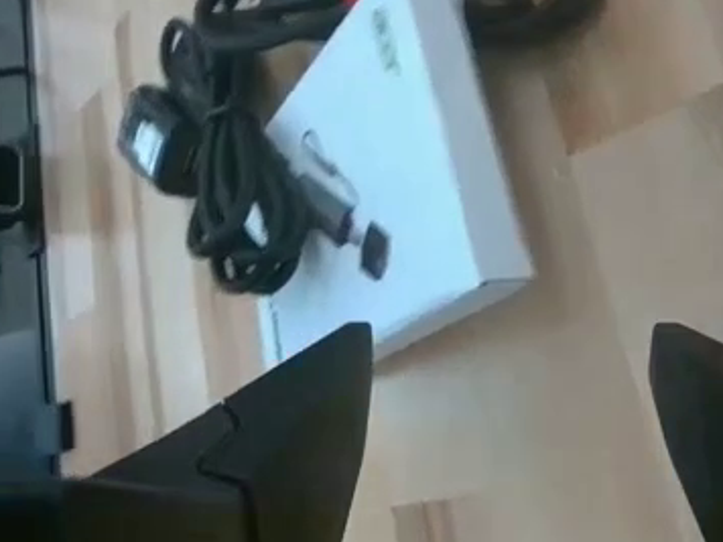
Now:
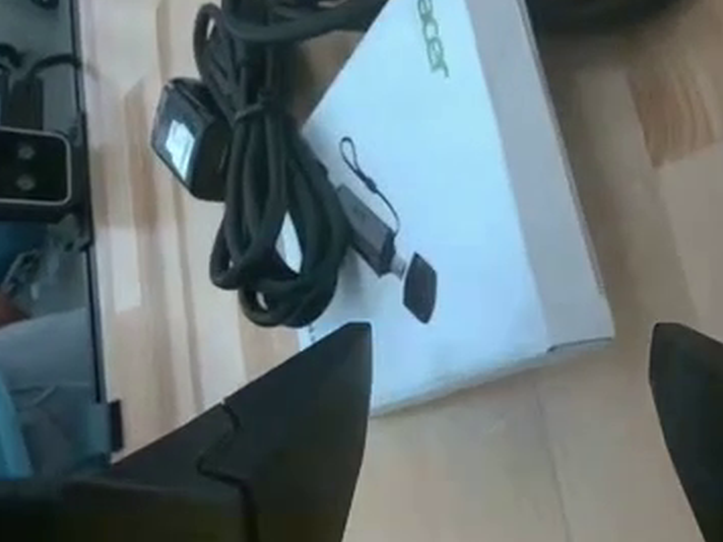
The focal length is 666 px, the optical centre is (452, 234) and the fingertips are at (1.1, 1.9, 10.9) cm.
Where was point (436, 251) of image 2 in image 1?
[389, 219]
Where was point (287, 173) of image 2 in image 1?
[254, 164]
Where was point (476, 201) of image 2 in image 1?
[423, 174]
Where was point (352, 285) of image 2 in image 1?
[313, 257]
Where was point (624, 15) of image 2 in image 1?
[542, 30]
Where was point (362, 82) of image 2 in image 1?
[323, 83]
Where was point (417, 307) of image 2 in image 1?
[371, 268]
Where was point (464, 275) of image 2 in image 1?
[413, 236]
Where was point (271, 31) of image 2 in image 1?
[240, 41]
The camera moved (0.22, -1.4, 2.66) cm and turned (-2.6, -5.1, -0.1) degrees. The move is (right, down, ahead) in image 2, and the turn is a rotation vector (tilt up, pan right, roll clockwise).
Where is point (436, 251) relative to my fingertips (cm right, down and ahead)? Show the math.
In image 1: (389, 219)
Lens distortion: small
With the camera's turn undone = (389, 219) rotated by (2.6, 5.1, 0.1) degrees = (448, 189)
Disparity in y = 189 - 251 = -62 px
Pixels from centre = 189 - 234 = -45 px
Depth = (focal length * move down - pixels from centre * move ahead) / disparity = (666 * (-1.4) - (-45) * 2.66) / (-62) = (-932.4 - (-119.7)) / (-62) = -812.7 / (-62) = 13.1 cm
Right of the camera = (x - centre x) * depth / focal length = (436 - 452) * 13.1 / 666 = -0.3 cm
Down from the camera = (y - centre y) * depth / focal length = (251 - 234) * 13.1 / 666 = 0.3 cm
From the fingertips = (right, down, depth) - fingertips = (-0.3, 0.3, 13.1) - (1.1, 1.9, 10.9) = (-1.4, -1.6, 2.2) cm
Would closing now pinch that exact spot? no
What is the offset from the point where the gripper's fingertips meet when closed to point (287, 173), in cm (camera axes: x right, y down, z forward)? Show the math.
In image 1: (254, 164)
Lens distortion: small
With the camera's turn undone = (254, 164) rotated by (2.6, 5.1, 0.1) degrees = (316, 135)
Disparity in y = 135 - 173 = -38 px
Pixels from centre = 135 - 234 = -99 px
Depth = (focal length * move down - pixels from centre * move ahead) / disparity = (666 * (-1.4) - (-99) * 2.66) / (-38) = (-932.4 - (-263.34)) / (-38) = -669.06 / (-38) = 17.6 cm
Right of the camera = (x - centre x) * depth / focal length = (287 - 452) * 17.6 / 666 = -4.4 cm
Down from the camera = (y - centre y) * depth / focal length = (173 - 234) * 17.6 / 666 = -1.6 cm
From the fingertips = (right, down, depth) - fingertips = (-4.4, -1.6, 17.6) - (1.1, 1.9, 10.9) = (-5.5, -3.5, 6.7) cm
Would closing now pinch that exact spot? no
